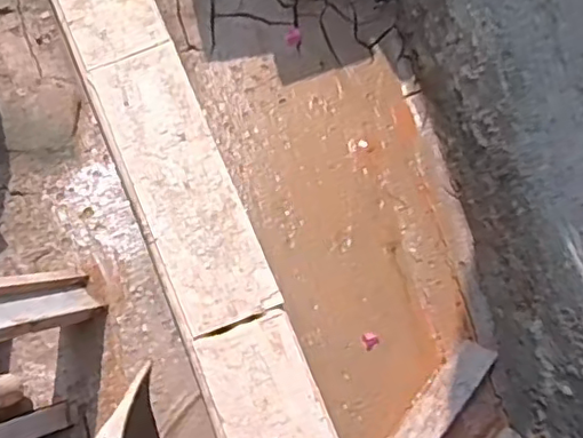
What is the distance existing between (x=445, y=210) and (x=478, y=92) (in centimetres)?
30.7

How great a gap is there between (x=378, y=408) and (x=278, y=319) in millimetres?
341

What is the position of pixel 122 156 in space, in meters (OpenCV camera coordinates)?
(-0.424, -0.153, 1.613)

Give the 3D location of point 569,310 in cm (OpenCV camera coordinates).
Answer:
(58.1, 20.2, 144.4)

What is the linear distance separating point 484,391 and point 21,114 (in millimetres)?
1378

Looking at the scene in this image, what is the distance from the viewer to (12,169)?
167.0 cm

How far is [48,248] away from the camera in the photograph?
1.612 meters

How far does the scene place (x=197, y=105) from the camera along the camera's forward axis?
168.3 centimetres

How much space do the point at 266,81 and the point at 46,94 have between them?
60.4 cm

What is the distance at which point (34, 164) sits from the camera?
1687mm

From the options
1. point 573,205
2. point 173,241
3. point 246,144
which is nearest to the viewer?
point 573,205

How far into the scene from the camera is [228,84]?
1849mm

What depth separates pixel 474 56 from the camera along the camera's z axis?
64.60 inches

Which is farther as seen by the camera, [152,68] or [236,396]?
[152,68]

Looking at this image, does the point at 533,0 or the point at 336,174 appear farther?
the point at 336,174

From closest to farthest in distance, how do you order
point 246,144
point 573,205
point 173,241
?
1. point 573,205
2. point 173,241
3. point 246,144

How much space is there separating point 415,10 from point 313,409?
1098mm

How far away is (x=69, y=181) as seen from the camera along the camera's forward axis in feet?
5.541

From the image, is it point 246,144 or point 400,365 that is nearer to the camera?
point 400,365

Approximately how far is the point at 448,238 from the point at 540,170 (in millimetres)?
338

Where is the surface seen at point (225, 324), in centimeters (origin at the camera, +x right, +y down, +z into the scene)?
(-15.7, 24.9, 150.0)

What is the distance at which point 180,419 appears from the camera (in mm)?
1510

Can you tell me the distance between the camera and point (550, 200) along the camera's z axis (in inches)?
57.50
